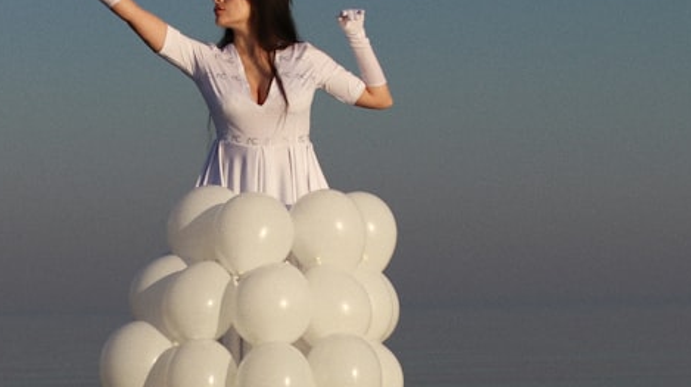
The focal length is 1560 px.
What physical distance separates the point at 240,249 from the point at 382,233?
0.90 meters

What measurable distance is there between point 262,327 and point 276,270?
0.24 metres

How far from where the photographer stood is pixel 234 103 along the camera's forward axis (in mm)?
7225

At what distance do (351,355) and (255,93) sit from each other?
4.82 ft

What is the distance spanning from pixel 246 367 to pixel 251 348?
0.45 m

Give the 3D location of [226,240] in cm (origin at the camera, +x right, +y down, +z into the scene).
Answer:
(-49, 19, 644)

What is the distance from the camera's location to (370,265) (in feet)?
23.3

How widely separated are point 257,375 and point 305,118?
1.61 meters

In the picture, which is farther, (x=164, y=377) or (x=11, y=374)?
(x=11, y=374)

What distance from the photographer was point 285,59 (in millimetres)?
7288

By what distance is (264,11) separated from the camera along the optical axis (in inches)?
285

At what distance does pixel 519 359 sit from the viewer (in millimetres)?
31543

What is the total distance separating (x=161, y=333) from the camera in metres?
6.47

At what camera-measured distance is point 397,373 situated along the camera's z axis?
22.7ft

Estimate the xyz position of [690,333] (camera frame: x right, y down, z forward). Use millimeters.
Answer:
(9740, 3948, 45183)

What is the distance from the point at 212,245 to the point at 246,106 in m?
0.94

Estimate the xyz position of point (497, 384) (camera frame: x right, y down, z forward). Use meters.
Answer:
(2.32, 2.94, 24.41)

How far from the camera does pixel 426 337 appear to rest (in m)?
45.3

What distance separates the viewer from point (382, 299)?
702 centimetres

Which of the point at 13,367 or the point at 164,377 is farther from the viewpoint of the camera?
the point at 13,367

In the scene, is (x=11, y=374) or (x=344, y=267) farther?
(x=11, y=374)
